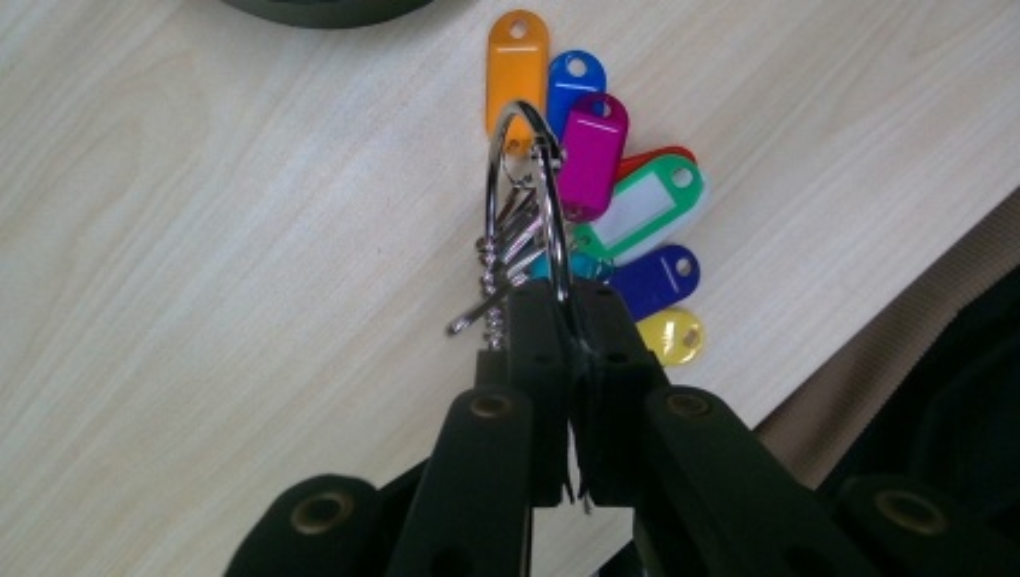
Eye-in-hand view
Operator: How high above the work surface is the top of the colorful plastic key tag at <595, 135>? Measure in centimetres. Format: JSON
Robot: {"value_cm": 1.9}
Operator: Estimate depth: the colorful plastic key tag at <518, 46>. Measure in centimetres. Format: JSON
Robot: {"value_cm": 17.8}
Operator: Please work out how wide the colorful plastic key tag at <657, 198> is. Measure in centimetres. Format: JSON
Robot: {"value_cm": 2.7}
